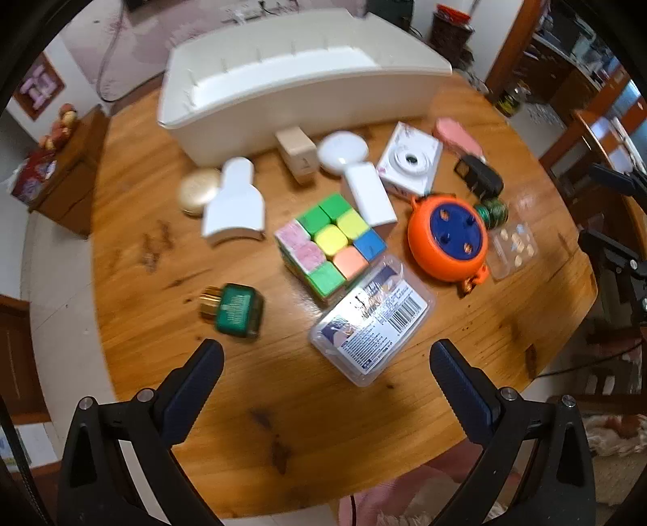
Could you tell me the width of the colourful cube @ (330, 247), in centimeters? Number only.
1.8

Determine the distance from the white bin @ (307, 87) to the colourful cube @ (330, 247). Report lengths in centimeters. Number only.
14.3

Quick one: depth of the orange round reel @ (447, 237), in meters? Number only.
0.175

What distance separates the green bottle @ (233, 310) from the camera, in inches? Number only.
6.3

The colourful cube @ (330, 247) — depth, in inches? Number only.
6.0

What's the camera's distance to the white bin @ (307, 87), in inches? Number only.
6.7

